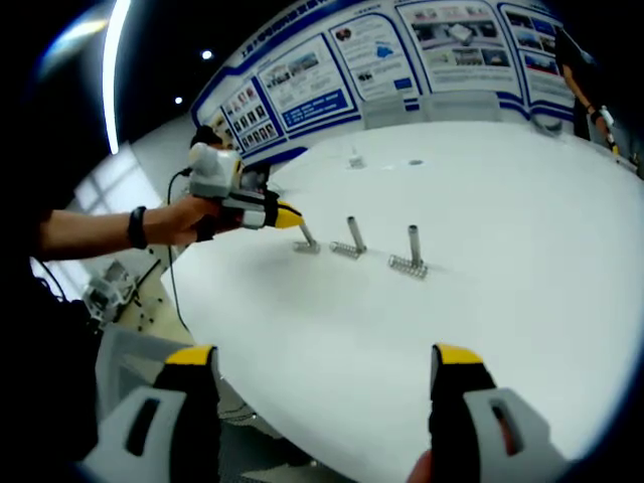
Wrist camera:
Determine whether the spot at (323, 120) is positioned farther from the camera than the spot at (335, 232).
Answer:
Yes.
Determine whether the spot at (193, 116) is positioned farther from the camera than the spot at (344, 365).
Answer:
Yes.
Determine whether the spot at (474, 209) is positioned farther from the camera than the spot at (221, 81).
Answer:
No.
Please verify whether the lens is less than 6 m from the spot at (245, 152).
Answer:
Yes.
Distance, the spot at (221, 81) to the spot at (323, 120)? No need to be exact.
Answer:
2.0 m.
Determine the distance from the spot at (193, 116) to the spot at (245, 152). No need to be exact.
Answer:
1.8 m.
